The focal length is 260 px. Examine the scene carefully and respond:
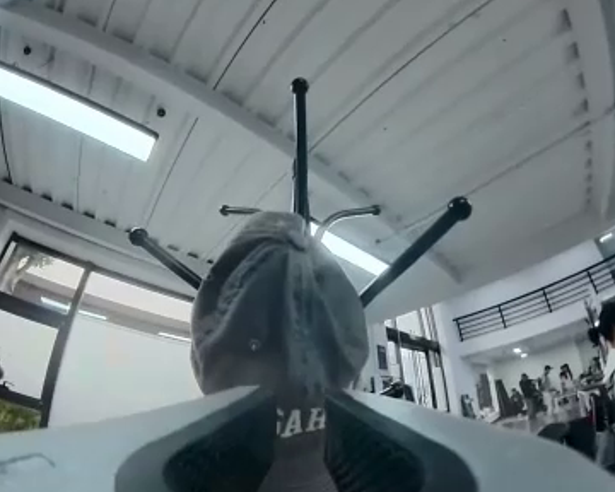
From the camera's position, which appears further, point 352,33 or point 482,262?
point 482,262

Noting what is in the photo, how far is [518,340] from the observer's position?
4.66 metres

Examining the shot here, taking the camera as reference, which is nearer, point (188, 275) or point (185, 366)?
point (188, 275)

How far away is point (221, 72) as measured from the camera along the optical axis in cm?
125.3

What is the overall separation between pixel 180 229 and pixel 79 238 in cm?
109.2

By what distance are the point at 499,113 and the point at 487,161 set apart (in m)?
0.41

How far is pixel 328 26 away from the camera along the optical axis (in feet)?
3.54

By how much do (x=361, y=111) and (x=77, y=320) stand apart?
121.59 inches

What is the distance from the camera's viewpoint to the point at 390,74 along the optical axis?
4.178 ft

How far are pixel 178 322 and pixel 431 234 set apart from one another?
3122mm

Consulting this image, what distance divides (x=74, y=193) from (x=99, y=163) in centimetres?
58.2

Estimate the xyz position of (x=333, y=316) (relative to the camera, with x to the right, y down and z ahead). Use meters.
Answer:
(0.018, 0.047, 0.166)

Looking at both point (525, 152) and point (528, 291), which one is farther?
point (528, 291)

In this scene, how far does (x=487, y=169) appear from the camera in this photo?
1784 millimetres

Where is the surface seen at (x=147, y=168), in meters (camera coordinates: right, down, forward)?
(-1.221, -0.613, 1.760)

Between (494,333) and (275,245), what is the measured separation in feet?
22.76

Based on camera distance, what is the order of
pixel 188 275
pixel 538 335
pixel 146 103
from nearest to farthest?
pixel 188 275 → pixel 146 103 → pixel 538 335

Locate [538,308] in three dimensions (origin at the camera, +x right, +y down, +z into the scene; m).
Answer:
(5.159, 1.302, 4.493)

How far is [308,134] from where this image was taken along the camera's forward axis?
161.0cm

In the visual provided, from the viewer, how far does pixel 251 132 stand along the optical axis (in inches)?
54.60

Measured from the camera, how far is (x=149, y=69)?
1054 mm

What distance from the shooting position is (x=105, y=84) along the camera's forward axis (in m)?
1.20

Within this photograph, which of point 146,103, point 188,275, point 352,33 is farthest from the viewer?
point 146,103
